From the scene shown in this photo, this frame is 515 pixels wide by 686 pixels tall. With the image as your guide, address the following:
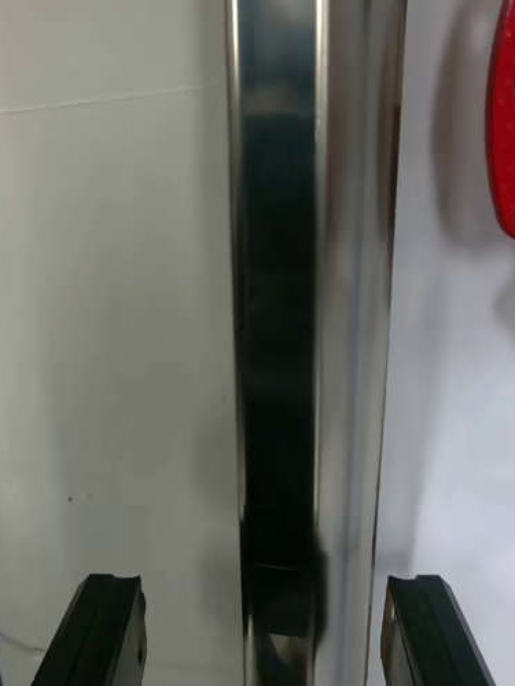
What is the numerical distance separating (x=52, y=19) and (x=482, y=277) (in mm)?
83

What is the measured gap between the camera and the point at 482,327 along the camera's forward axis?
0.093 meters

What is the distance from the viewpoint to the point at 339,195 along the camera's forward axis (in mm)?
63

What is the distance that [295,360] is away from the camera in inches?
2.67

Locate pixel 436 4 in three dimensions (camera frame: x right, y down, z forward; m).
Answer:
(0.026, -0.050, 0.078)

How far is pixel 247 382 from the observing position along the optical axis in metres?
0.069

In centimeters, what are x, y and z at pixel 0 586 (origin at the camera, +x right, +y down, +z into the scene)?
(-6.2, 5.9, 13.2)

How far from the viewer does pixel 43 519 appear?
122 millimetres

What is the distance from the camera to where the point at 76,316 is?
104 mm

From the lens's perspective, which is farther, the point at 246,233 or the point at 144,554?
the point at 144,554

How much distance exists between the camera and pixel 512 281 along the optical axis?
0.295ft

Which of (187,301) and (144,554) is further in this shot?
(144,554)

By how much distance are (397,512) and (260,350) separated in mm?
58

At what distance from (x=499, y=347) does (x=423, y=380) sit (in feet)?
0.046

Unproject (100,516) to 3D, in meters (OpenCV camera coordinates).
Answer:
(-0.034, 0.038, 0.119)

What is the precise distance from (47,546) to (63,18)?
10.8 centimetres

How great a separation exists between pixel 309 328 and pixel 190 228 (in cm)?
3.9

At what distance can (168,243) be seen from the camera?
9.7 centimetres

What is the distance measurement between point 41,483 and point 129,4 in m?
0.095

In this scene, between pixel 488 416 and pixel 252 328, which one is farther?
pixel 488 416

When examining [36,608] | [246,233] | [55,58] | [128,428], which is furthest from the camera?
[36,608]

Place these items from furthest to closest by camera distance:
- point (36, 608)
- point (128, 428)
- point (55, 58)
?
1. point (36, 608)
2. point (128, 428)
3. point (55, 58)

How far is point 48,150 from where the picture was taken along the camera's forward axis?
0.095 m
